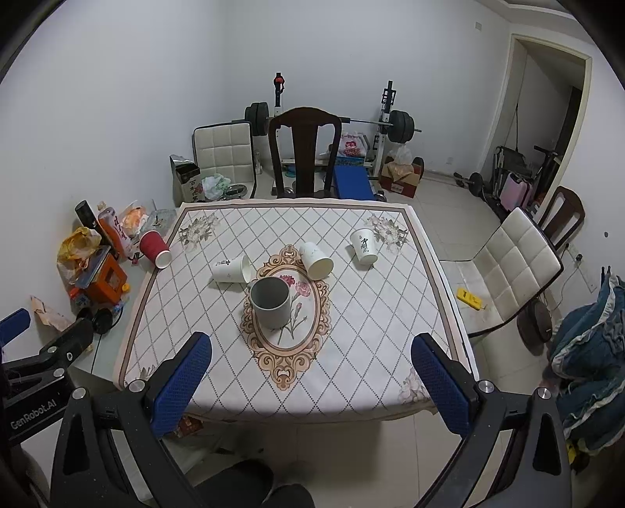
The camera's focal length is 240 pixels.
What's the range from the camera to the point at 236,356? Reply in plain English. The point at 236,356 appears at a camera distance of 19.2 inches.
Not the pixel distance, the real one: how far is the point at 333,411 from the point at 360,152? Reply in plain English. Between the point at 333,411 and the point at 360,152, the distance is 83.8 inches.
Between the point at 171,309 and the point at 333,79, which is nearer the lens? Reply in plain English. Between the point at 333,79 and the point at 171,309, the one closer to the camera is the point at 171,309.
